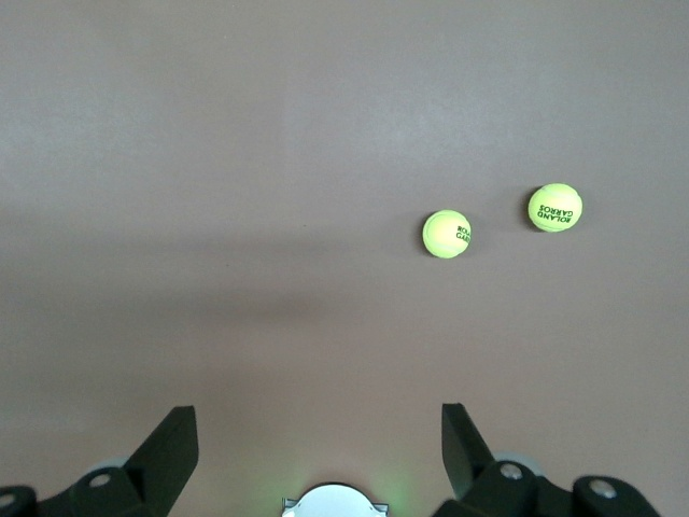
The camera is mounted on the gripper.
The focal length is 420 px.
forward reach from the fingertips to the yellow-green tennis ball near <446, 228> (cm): 41.8
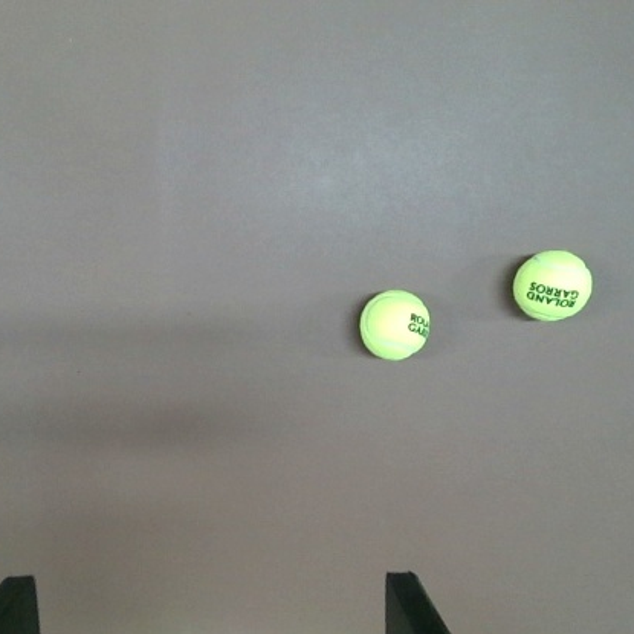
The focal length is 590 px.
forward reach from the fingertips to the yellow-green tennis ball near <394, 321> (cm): 40.5
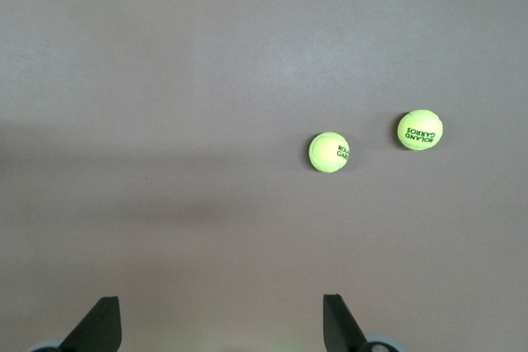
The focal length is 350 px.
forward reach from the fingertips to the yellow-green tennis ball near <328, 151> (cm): 41.1
